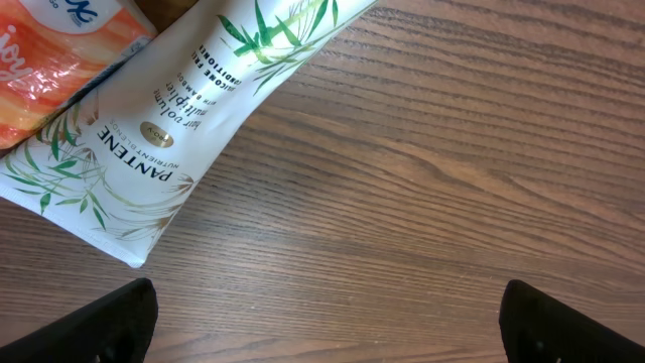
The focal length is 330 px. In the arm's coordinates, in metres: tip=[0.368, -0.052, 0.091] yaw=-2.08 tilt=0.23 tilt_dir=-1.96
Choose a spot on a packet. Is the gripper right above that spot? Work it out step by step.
Packet: pixel (71, 39)
Going straight down, the gripper lands at: (283, 169)
Offset right in the picture ~ -0.076 m
Offset up in the picture ~ 0.068 m
Picture right, in the arm's axes = (cos(yaw), sin(yaw)) = (cos(-2.08), sin(-2.08)) = (-0.487, -0.873)
Picture up, in the arm's axes = (-sin(yaw), cos(yaw)) = (0.873, -0.487)
Move = offset right * picture right + offset up * picture up = -0.076 * (-0.487, -0.873) + 0.068 * (0.873, -0.487) = (0.096, 0.033) m
Goal = tip + move = (0.368, -0.052) + (0.096, 0.033) = (0.464, -0.019) m
Length of the move = sqrt(0.096**2 + 0.033**2) = 0.102 m
Lined up (within 0.02 m)? 0.102 >= 0.02, so no
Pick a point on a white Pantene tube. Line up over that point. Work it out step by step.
White Pantene tube: pixel (106, 171)
Going straight down, the gripper lands at: (283, 169)
Offset right in the picture ~ -0.075 m
Offset up in the picture ~ 0.019 m
Picture right, in the arm's axes = (cos(yaw), sin(yaw)) = (cos(-2.08), sin(-2.08)) = (-0.487, -0.873)
Picture up, in the arm's axes = (-sin(yaw), cos(yaw)) = (0.873, -0.487)
Move = offset right * picture right + offset up * picture up = -0.075 * (-0.487, -0.873) + 0.019 * (0.873, -0.487) = (0.053, 0.056) m
Goal = tip + move = (0.368, -0.052) + (0.053, 0.056) = (0.421, 0.004) m
Length of the move = sqrt(0.053**2 + 0.056**2) = 0.077 m
Lined up already (within 0.02 m)? 0.077 >= 0.02, so no
